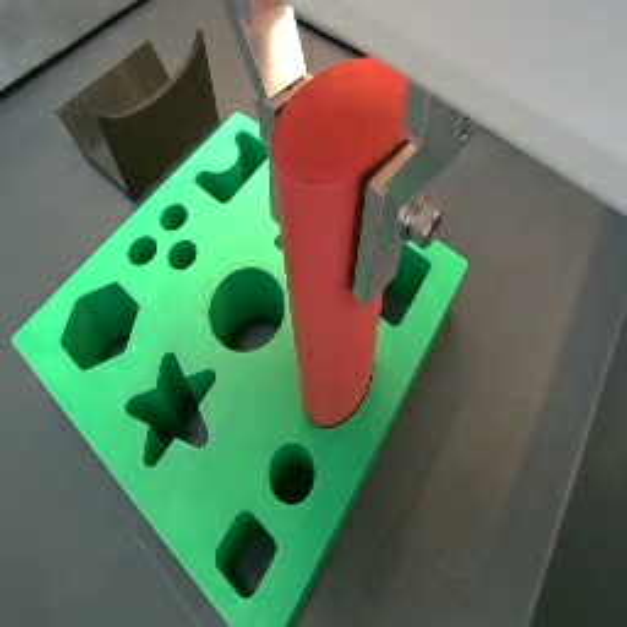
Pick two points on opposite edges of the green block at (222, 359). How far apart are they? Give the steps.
Actual span ≈ 22.8 cm
Endpoints: (82, 269), (374, 458)
Span in the image = √((374 − 82)² + (458 − 269)²) = 348 px
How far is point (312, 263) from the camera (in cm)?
13.3
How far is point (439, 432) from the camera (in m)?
0.273
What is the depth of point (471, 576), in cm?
23.5
